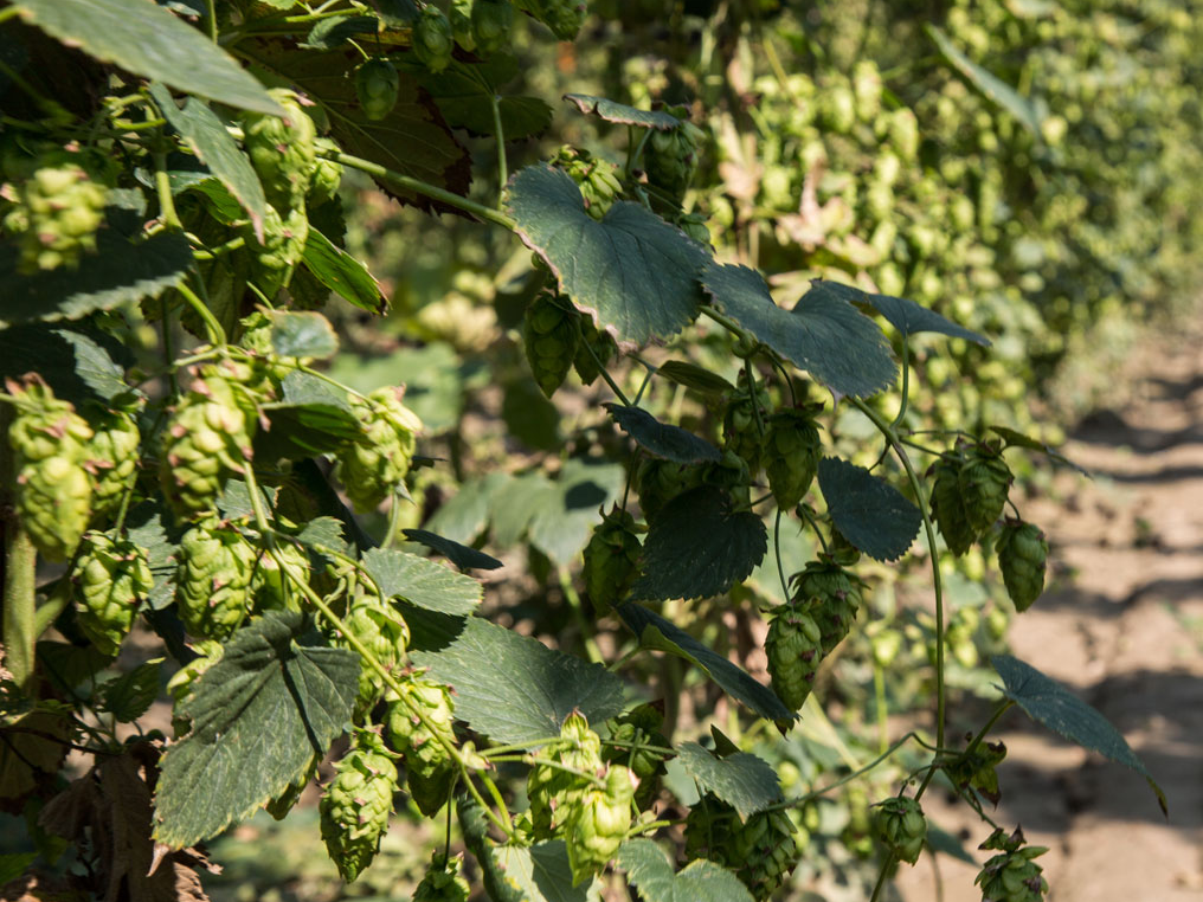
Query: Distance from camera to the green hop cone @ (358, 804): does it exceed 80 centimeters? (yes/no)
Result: No
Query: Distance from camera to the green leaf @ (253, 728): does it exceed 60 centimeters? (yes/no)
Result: No
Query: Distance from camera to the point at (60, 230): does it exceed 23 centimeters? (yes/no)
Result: Yes
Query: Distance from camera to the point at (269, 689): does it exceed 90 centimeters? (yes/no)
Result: No
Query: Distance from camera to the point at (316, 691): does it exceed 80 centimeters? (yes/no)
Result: No
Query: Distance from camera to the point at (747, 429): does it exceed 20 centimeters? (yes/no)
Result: Yes
